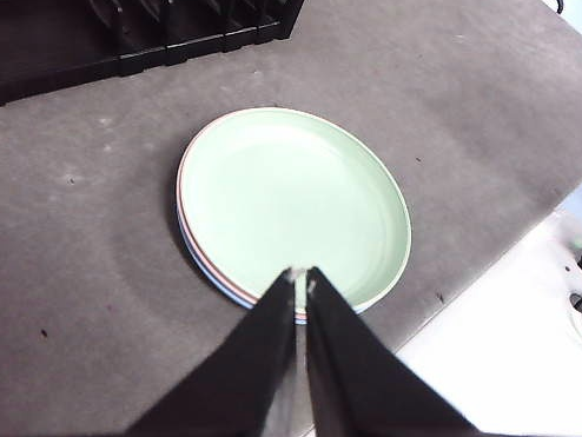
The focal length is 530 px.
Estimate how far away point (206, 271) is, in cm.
40.5
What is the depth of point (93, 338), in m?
0.363
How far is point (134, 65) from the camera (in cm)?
51.2
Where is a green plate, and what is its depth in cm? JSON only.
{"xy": [280, 191], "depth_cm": 48.6}
